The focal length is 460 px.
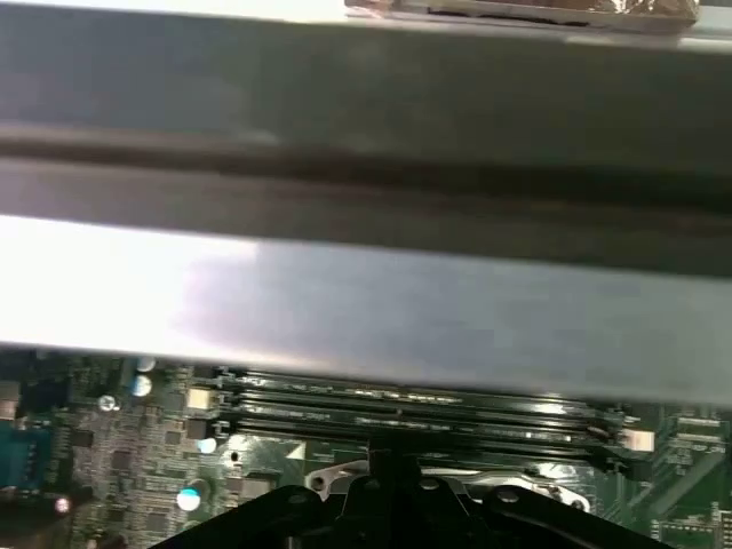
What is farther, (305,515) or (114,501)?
(114,501)

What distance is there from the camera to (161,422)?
17.2 centimetres

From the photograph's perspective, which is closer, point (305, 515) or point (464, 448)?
point (305, 515)

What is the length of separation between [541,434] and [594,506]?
3.4 cm

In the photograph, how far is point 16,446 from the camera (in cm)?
16.5

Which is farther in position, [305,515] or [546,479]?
[546,479]

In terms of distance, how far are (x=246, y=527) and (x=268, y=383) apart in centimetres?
7.5

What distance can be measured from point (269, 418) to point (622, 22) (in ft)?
0.76

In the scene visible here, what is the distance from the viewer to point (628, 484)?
0.17 metres

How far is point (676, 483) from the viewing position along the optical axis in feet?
0.54

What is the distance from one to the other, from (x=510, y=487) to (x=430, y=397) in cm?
6.0

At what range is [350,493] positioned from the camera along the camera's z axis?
110 mm

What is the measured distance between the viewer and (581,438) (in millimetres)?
163

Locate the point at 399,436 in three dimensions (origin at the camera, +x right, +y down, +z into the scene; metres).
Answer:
(0.013, 0.057, 0.167)

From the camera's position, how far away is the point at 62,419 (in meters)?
0.17

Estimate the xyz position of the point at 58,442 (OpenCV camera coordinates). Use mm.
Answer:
(-117, 62, 172)

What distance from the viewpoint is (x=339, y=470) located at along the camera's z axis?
0.550ft

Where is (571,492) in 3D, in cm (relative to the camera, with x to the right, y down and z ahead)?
(7.6, 7.8, 16.5)

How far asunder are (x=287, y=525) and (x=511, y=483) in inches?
3.85

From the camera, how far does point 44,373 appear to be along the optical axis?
16.5cm

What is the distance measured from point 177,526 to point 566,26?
0.879 ft
